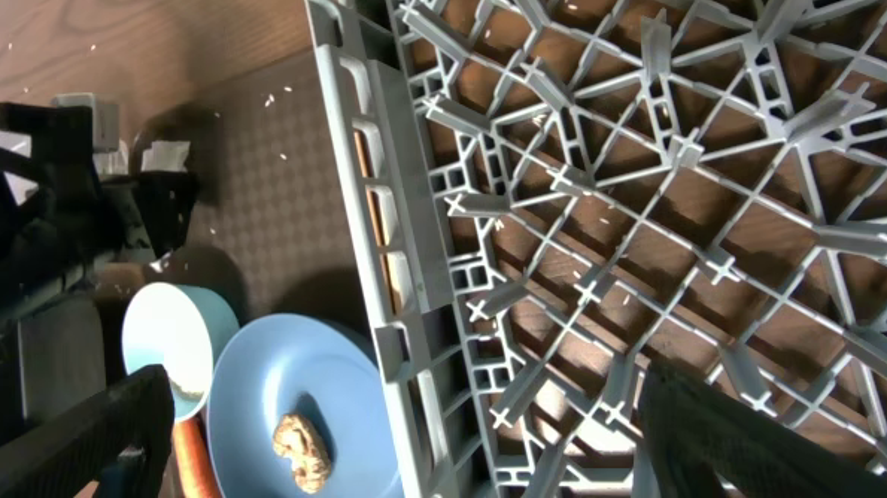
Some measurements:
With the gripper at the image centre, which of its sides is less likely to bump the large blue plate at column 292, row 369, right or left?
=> Right
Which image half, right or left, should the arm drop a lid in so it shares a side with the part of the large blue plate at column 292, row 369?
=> Left
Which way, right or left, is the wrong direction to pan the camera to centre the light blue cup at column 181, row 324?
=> Right
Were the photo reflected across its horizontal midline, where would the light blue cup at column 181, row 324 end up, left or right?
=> Left
